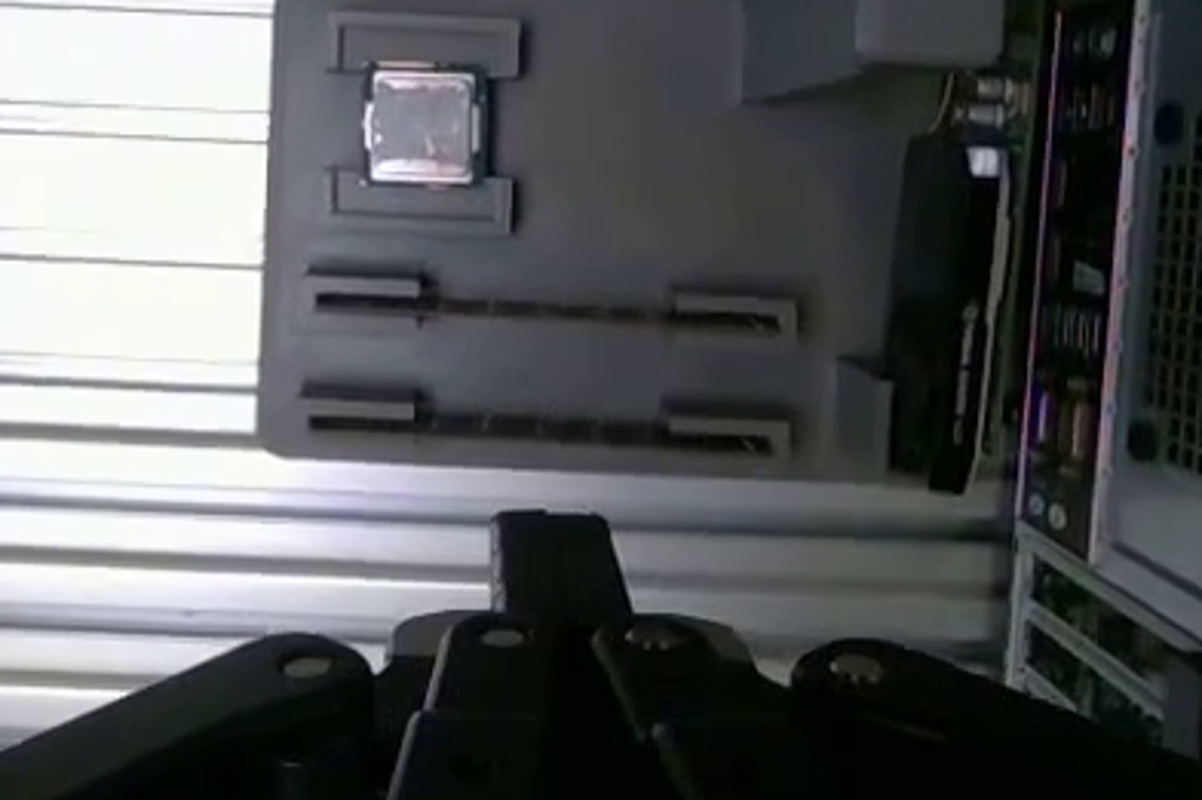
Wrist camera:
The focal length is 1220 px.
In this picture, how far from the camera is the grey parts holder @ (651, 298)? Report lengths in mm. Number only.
368
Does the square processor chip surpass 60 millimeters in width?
No.
